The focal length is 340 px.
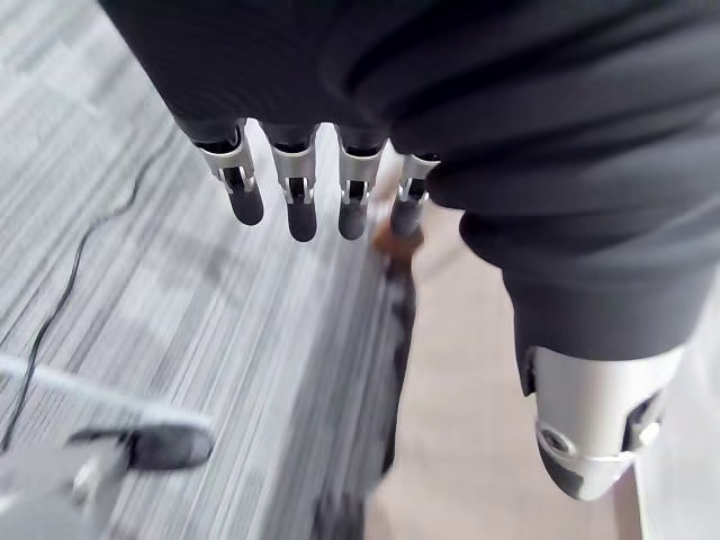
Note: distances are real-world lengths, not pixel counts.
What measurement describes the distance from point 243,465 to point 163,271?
0.340 meters

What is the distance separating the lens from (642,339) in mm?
68

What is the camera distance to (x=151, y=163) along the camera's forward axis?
62.2 centimetres

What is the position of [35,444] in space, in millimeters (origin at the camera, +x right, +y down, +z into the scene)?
(-429, 213, 431)

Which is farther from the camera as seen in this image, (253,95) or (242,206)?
(242,206)

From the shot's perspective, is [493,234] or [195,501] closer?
[493,234]

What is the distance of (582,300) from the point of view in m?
0.068

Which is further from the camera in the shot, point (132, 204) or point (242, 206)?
point (132, 204)

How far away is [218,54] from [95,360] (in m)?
0.582

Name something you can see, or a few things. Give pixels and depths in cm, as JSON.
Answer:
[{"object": "striped floor", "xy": [203, 315], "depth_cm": 57.6}]

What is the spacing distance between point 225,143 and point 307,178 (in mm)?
49

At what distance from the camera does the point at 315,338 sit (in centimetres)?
64.8

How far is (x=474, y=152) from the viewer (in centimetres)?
6.1

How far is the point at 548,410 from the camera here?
4.07 inches

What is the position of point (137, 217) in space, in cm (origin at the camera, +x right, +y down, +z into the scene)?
(-39.6, -10.6, 58.3)

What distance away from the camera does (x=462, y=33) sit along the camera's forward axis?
1.88 inches

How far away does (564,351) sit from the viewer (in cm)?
8.1
